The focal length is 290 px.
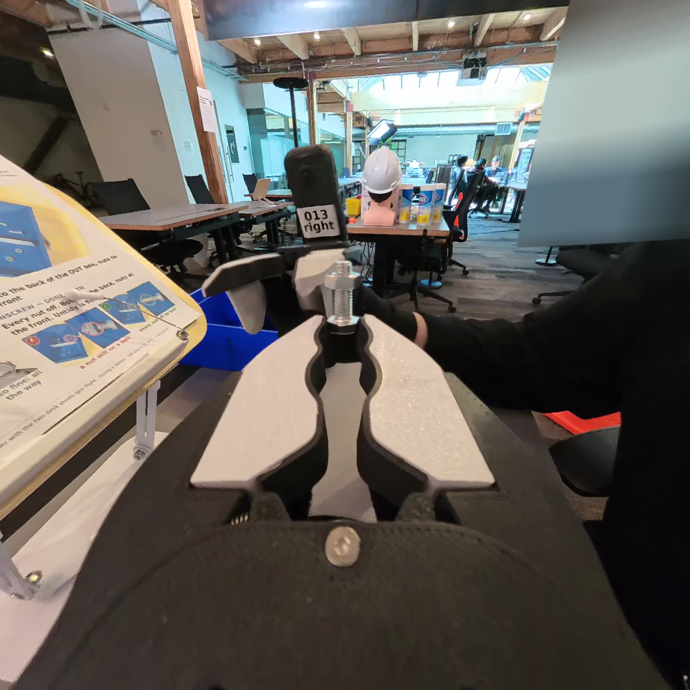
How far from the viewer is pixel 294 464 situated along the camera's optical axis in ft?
0.219

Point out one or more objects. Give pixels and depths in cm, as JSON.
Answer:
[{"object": "instruction board", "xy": [74, 336], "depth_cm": 23.7}, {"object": "bolt", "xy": [343, 298], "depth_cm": 12.0}]

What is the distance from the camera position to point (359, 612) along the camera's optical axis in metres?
0.042

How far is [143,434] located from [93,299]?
0.551ft

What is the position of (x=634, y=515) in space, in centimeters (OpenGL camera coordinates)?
(26.3, -15.5, -26.3)

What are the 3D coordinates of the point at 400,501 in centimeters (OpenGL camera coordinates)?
(1.3, -3.8, -7.1)

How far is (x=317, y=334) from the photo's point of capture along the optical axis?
112 millimetres

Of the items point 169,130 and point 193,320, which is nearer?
point 193,320

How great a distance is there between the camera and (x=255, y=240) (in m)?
4.227

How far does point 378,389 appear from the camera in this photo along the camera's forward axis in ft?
0.284

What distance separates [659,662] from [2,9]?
7791mm

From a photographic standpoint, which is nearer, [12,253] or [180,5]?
[12,253]

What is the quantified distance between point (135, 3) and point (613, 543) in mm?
6735

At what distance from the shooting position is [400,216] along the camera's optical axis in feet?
5.764

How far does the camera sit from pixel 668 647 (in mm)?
214

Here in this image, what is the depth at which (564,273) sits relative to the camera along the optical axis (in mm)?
3345

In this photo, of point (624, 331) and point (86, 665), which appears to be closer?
point (86, 665)

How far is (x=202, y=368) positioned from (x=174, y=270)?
2845mm
